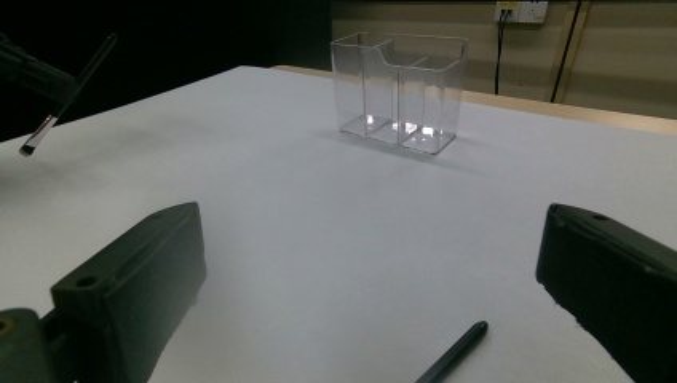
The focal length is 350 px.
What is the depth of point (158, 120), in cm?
49.3
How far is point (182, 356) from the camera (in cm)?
19.0
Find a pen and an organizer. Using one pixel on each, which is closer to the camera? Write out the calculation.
Pen: at (449, 359), depth ≈ 17.3 cm
Organizer: at (398, 71), depth ≈ 32.5 cm
Depths: 17.3 < 32.5
Closer to the camera: pen
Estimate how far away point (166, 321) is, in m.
0.070
